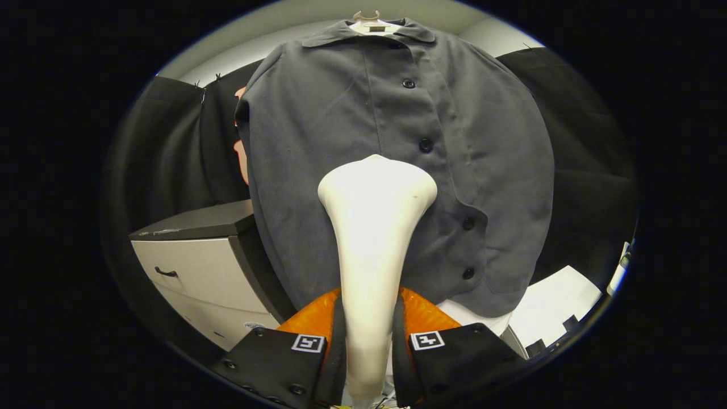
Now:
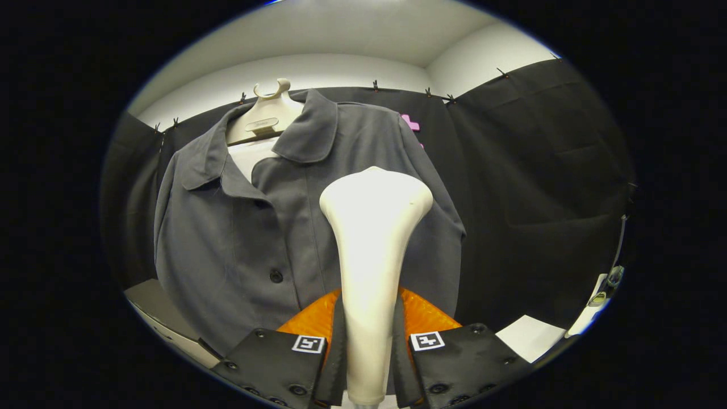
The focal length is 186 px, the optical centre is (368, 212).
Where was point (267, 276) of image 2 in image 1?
[403, 85]
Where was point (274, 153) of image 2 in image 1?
[396, 34]
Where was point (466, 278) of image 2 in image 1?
hidden
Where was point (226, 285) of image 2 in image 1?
[351, 94]
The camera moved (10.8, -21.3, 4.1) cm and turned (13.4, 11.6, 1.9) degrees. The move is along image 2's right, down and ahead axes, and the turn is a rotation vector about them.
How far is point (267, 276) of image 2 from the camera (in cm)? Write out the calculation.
Match in image 1: (403, 85)
Lens distortion: too large to triangulate
Depth ≈ 17.1 cm
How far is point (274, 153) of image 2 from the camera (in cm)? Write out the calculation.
Match in image 1: (396, 34)
Lens distortion: too large to triangulate
Depth ≈ 18.9 cm
